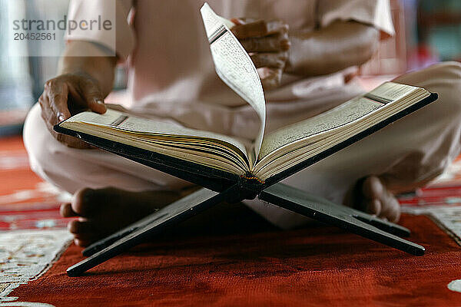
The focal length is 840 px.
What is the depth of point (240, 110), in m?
1.066
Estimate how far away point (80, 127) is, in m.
0.712
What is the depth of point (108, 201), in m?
0.895
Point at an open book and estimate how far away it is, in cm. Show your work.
Pixel: (237, 151)
Opposite edges: (58, 130), (433, 99)
Apparent size = sqrt((433 - 58)^2 + (130 - 99)^2) = 376 px
Real size ≈ 32.1 cm
Depth = focal length * real size / apparent size = 840 * 32.1 / 376 = 71.7 cm
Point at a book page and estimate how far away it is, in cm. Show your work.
Pixel: (148, 126)
Opposite edges: (62, 123), (243, 144)
Apparent size = sqrt((243 - 62)^2 + (144 - 123)^2) = 182 px
Real size ≈ 16.4 cm
Depth = focal length * real size / apparent size = 840 * 16.4 / 182 = 75.7 cm
